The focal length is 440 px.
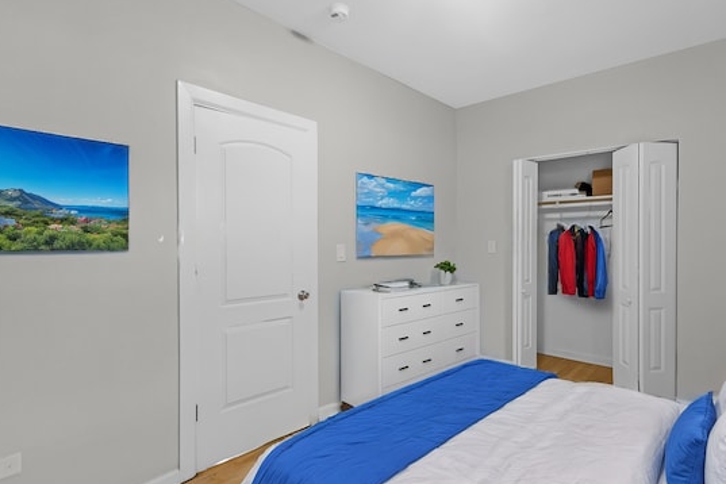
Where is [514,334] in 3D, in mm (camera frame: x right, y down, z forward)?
(1348, 823, 3933)

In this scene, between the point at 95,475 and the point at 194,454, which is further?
the point at 194,454

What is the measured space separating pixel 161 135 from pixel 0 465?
156 cm

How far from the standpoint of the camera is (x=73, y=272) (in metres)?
1.92

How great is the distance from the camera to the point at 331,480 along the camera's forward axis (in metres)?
1.30

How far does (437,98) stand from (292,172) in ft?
6.48

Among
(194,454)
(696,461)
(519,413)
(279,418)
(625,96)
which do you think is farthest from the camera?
(625,96)

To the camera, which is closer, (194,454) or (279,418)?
(194,454)

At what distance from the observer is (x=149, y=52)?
7.12 ft

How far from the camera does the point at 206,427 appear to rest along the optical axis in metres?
2.40

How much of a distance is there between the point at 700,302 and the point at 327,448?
9.94 ft

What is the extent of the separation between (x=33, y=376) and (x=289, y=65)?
2.20 metres

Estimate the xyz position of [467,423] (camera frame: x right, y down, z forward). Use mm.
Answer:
(401, 701, 1705)

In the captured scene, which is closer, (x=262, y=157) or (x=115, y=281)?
(x=115, y=281)

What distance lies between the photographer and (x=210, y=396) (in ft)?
7.94

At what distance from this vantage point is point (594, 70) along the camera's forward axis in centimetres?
357

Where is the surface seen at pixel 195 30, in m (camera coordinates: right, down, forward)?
(-0.91, -1.14, 2.35)

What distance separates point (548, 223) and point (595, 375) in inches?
59.8

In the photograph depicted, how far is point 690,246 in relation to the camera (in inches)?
125

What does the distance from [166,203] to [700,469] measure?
233cm

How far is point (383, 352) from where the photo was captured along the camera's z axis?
298 centimetres

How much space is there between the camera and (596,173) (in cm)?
403

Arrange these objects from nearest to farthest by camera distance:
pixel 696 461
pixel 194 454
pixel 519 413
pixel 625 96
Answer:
pixel 696 461 < pixel 519 413 < pixel 194 454 < pixel 625 96
